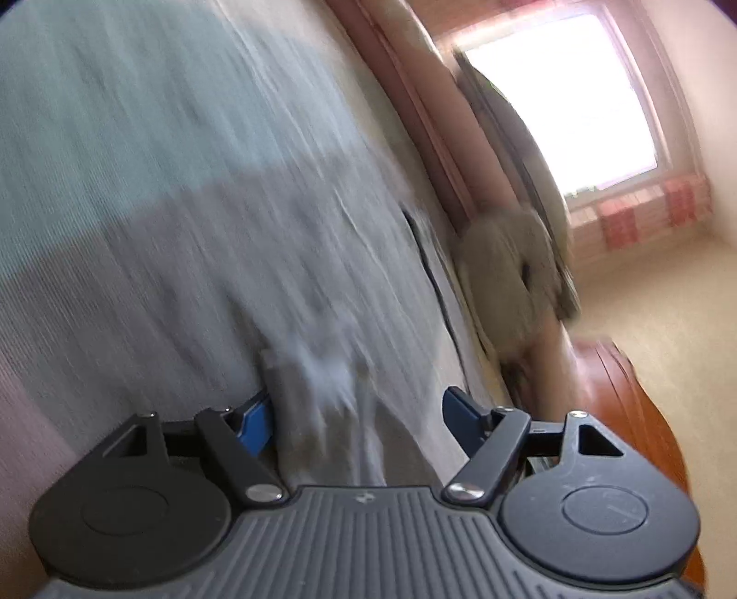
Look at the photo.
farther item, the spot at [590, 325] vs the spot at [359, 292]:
spot at [590, 325]
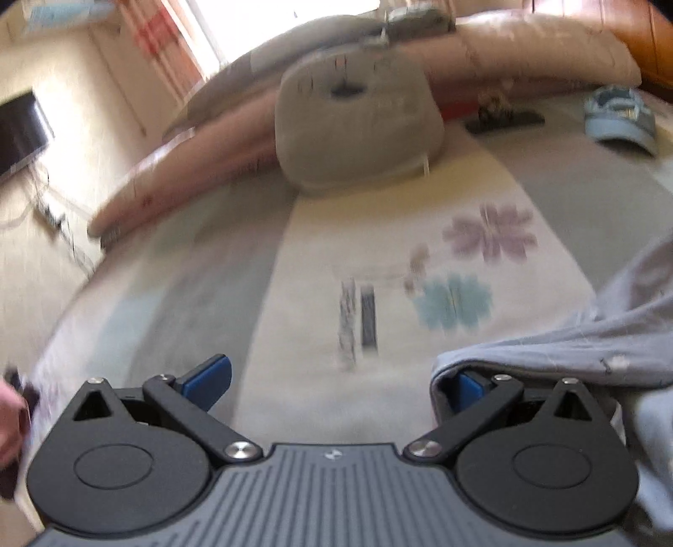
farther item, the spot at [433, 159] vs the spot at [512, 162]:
spot at [433, 159]
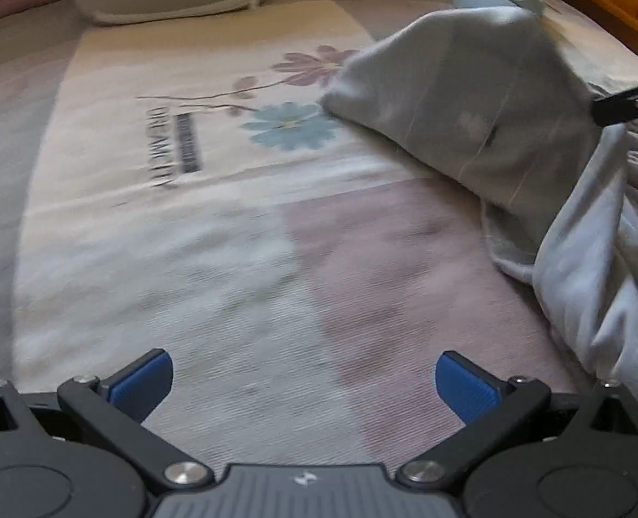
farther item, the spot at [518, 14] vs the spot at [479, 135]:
spot at [479, 135]
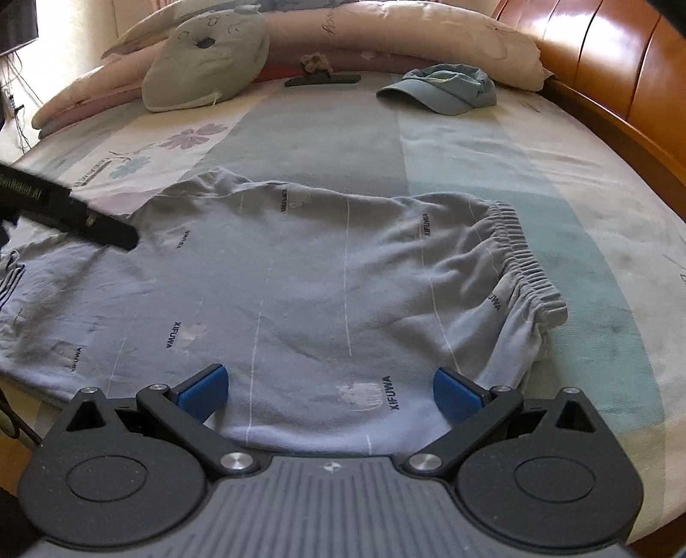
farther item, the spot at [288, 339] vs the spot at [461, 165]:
spot at [461, 165]
